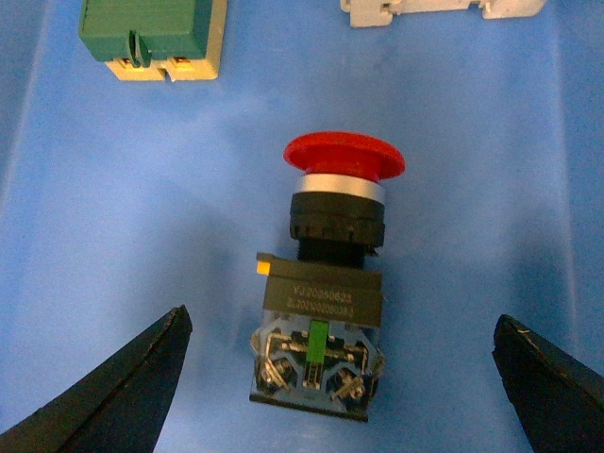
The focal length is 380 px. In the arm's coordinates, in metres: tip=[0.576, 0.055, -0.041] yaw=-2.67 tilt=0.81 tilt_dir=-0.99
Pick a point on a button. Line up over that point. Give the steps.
Button: at (326, 284)
Spot straight below the gripper: (334, 311)
Offset right in the picture ≈ -0.002 m
Offset up in the picture ≈ 0.007 m
Picture right, in the arm's axes = (cos(yaw), sin(yaw)) = (cos(-2.67), sin(-2.67)) = (-0.891, -0.454)
Picture up, in the arm's axes = (-sin(yaw), cos(yaw)) = (0.454, -0.891)
Move = offset right × picture right + offset up × picture up = -0.002 × (-0.891, -0.454) + 0.007 × (0.454, -0.891) = (0.005, -0.005) m
Target = tip + move = (0.576, 0.055) + (0.005, -0.005) = (0.581, 0.050) m
Distance to move = √(0.005² + (-0.005)²) = 0.007 m
Lined up already (within 0.02 m)? 0.007 < 0.02, so yes
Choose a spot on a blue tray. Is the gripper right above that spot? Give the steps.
Blue tray: at (105, 217)
Spot straight below the gripper: (334, 311)
Offset right in the picture ≈ -0.091 m
Offset up in the picture ≈ 0.037 m
Picture right, in the arm's axes = (cos(yaw), sin(yaw)) = (cos(-2.67), sin(-2.67)) = (-0.891, -0.454)
Picture up, in the arm's axes = (-sin(yaw), cos(yaw)) = (0.454, -0.891)
Move = offset right × picture right + offset up × picture up = -0.091 × (-0.891, -0.454) + 0.037 × (0.454, -0.891) = (0.098, 0.008) m
Target = tip + move = (0.576, 0.055) + (0.098, 0.008) = (0.674, 0.063) m
Distance to move = √(0.098² + 0.008²) = 0.098 m
Lined up (within 0.02 m)? 0.098 ≥ 0.02, so no
